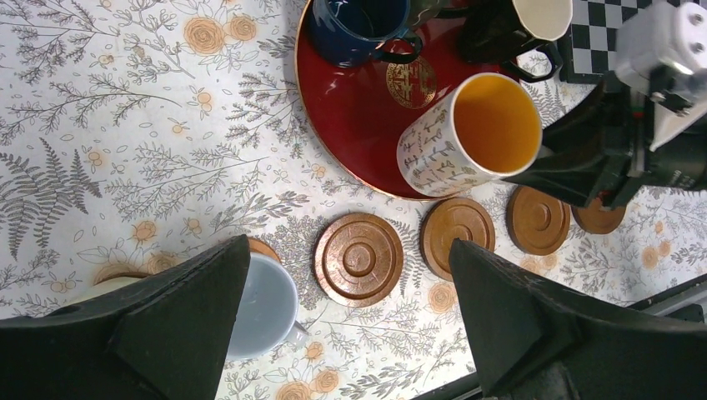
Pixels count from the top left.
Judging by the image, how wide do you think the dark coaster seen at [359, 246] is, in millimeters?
107
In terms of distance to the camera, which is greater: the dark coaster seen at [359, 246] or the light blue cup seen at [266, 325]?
dark coaster
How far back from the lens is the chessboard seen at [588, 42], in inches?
20.7
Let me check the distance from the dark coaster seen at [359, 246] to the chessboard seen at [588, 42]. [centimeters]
45.9
